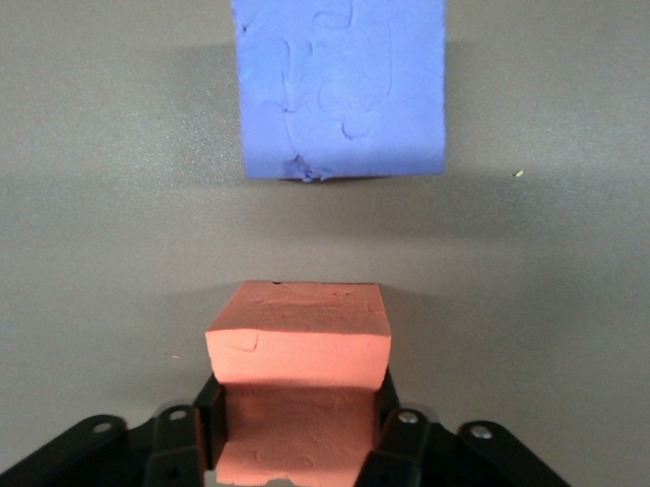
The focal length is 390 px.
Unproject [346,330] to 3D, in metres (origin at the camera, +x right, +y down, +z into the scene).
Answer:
(0.006, 0.028, 0.133)

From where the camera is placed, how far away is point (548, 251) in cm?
18.4

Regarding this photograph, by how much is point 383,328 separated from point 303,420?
0.043 meters

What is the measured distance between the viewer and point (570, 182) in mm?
178

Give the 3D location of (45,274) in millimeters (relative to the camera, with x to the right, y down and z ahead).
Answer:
(-135, 13, 186)

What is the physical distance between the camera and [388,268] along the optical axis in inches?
7.31

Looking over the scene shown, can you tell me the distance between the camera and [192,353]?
0.634 feet

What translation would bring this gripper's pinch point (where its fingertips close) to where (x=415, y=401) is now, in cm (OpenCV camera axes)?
(5.5, 1.5, 3.4)

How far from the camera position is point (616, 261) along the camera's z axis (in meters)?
0.185

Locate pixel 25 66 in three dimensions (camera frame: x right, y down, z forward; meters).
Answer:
(-0.131, -0.079, 0.169)

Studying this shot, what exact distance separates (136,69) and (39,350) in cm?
14.4

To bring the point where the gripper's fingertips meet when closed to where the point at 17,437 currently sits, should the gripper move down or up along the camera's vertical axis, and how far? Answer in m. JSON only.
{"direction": "down", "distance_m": 0.036}

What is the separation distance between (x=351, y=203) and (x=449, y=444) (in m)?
0.106

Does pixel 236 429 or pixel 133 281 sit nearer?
pixel 236 429

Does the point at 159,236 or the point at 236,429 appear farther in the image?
the point at 159,236

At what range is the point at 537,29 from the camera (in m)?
0.167

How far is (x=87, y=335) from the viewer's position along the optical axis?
19.2cm

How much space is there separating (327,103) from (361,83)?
1.1 cm

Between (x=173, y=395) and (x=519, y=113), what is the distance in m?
0.212

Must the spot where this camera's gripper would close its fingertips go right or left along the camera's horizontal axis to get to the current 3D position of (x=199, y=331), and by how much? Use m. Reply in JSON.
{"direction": "left", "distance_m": 0.052}

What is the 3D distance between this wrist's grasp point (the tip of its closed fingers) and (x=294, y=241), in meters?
0.068

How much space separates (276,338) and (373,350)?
32 millimetres

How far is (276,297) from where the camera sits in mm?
163

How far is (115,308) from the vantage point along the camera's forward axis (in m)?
0.189

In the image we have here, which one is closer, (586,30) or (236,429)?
(236,429)
